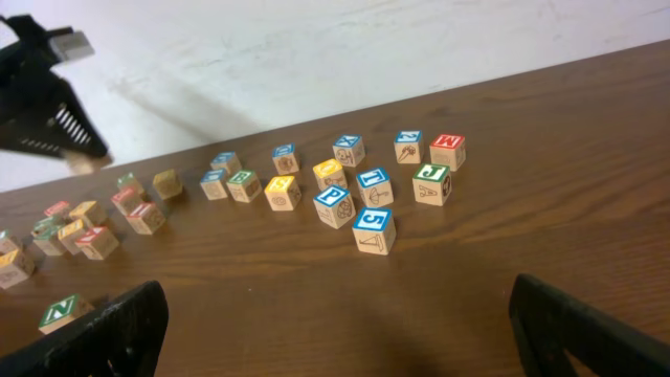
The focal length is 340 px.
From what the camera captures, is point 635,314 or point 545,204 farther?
point 545,204

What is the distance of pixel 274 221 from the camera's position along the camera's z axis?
39.8 centimetres

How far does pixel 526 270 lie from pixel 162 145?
63.6 cm

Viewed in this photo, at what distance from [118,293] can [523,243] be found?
0.405 metres

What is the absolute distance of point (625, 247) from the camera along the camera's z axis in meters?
0.256

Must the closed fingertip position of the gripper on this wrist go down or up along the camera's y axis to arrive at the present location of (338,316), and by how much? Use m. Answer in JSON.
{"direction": "down", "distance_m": 0.069}

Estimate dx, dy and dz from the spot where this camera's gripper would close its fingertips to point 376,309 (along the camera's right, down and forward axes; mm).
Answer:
(35, 62, 174)

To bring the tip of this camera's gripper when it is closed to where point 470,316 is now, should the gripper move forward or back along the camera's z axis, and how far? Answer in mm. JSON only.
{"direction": "forward", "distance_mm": 149}

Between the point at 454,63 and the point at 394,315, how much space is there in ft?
1.484

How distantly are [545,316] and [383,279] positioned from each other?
21.6 cm

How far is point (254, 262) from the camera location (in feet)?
1.147

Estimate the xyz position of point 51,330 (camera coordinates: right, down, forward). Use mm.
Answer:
(-259, 133, 312)

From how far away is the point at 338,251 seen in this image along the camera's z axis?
1.088 feet

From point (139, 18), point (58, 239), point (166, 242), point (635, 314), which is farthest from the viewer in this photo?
point (139, 18)

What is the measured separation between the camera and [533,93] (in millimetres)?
493

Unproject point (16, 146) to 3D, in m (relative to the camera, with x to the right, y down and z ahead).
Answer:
(-0.271, -0.035, 0.289)

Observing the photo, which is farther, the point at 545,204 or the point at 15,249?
the point at 15,249

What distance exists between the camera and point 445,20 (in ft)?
1.714

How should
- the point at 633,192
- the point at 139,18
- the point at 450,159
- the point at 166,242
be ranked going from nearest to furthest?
1. the point at 633,192
2. the point at 450,159
3. the point at 166,242
4. the point at 139,18

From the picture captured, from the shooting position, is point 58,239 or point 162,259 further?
point 58,239

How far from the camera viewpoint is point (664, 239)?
25.4 cm

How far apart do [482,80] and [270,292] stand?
1.611 feet

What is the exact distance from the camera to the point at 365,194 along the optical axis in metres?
0.356

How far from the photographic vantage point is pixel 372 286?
0.287 m

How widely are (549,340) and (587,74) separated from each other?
22.17 inches

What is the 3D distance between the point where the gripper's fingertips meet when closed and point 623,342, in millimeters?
63

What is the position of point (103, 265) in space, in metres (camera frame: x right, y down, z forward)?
(-0.280, 0.097, 0.413)
